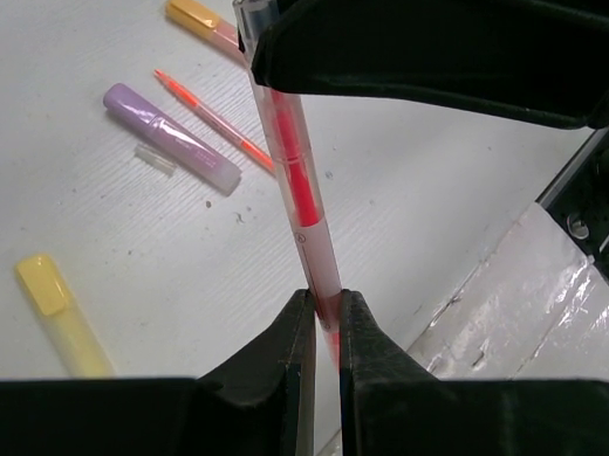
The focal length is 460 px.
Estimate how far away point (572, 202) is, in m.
0.49
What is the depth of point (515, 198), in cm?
47.3
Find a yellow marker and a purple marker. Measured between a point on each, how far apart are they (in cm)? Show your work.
Yellow marker: pixel (54, 301), depth: about 31.4 cm
Purple marker: pixel (155, 125), depth: about 36.0 cm
Difference across the image: about 14.3 cm
Depth difference = 36.0 - 31.4 = 4.6 cm
Total distance = sqrt(difference across the image^2 + depth difference^2) = sqrt(14.3^2 + 4.6^2) = 15.0 cm
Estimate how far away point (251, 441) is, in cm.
5.1
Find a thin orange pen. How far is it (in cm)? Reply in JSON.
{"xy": [180, 92], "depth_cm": 38.1}
